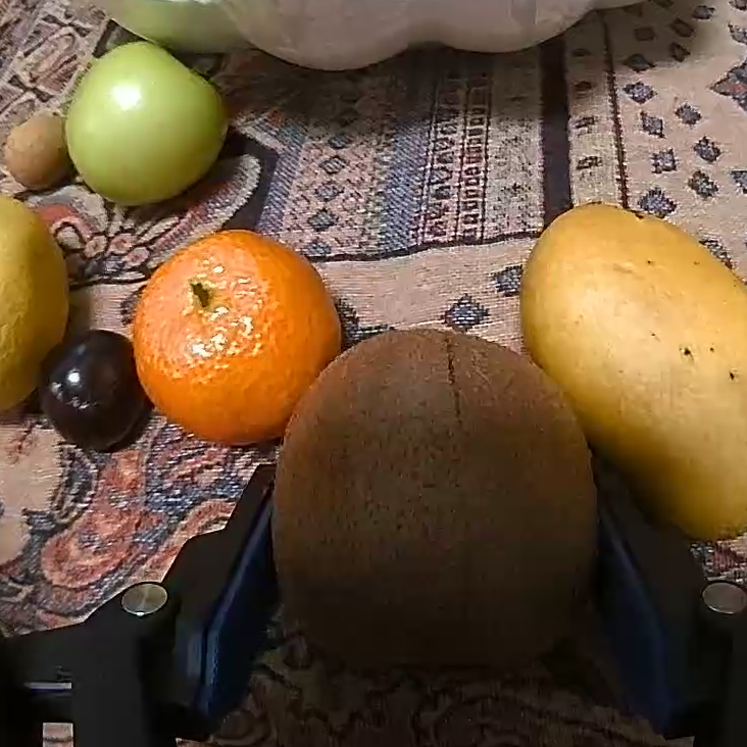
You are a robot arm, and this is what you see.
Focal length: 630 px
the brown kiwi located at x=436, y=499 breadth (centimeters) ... 5.0
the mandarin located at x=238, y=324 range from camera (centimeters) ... 12.1
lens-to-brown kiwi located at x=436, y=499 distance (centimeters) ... 8.5
